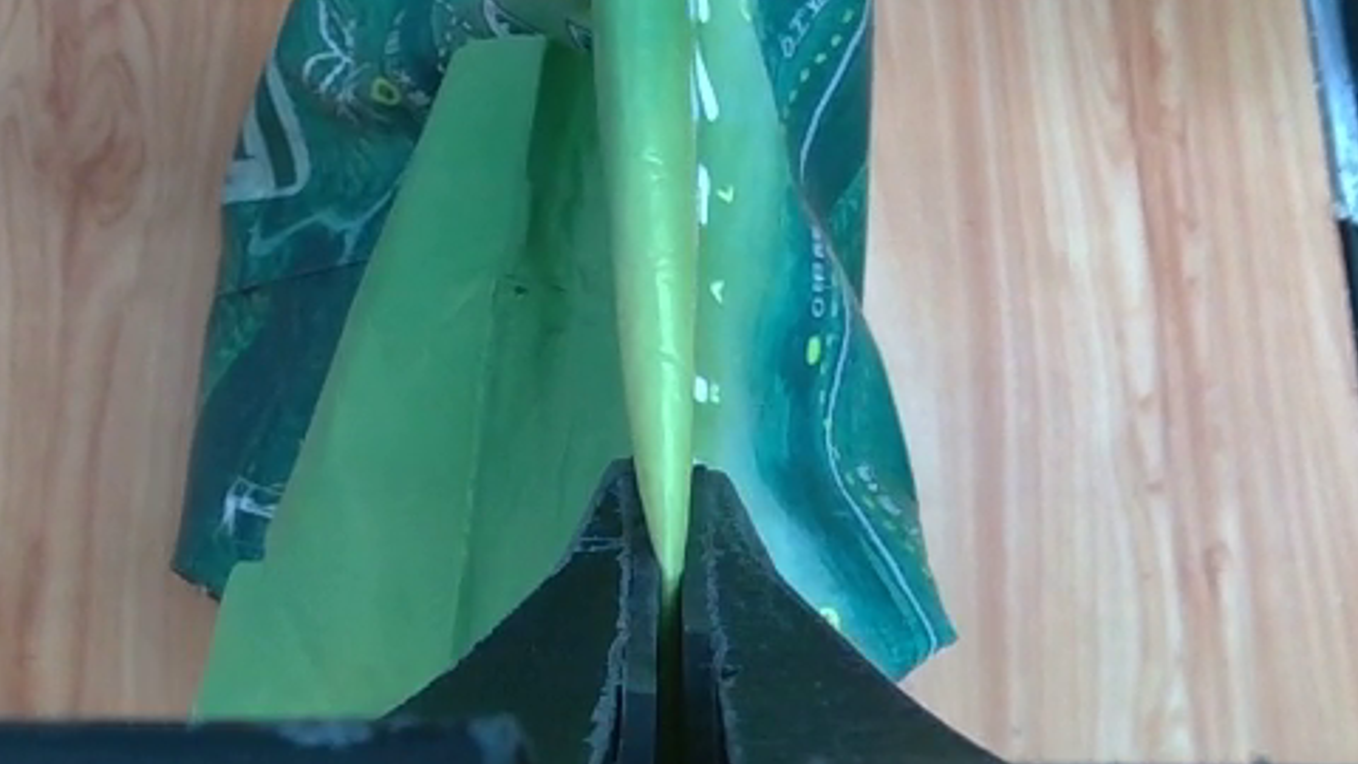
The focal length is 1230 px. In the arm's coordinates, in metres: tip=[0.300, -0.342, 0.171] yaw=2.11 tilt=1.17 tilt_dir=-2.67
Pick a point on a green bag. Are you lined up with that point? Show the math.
Green bag: at (541, 256)
Spot straight below the gripper: (672, 497)
Offset right in the picture ≈ -0.017 m
Offset up in the picture ≈ 0.034 m
Picture right, in the arm's axes = (cos(yaw), sin(yaw)) = (cos(2.11), sin(2.11)) = (-0.513, 0.858)
Picture up, in the arm's axes = (-sin(yaw), cos(yaw)) = (-0.858, -0.513)
Move = offset right × picture right + offset up × picture up = -0.017 × (-0.513, 0.858) + 0.034 × (-0.858, -0.513) = (-0.020, -0.032) m
Target = tip + move = (0.300, -0.342) + (-0.020, -0.032) = (0.280, -0.374) m
Distance to move = √((-0.020)² + (-0.032)²) = 0.038 m
Lined up (within 0.02 m)? 0.038 ≥ 0.02, so no
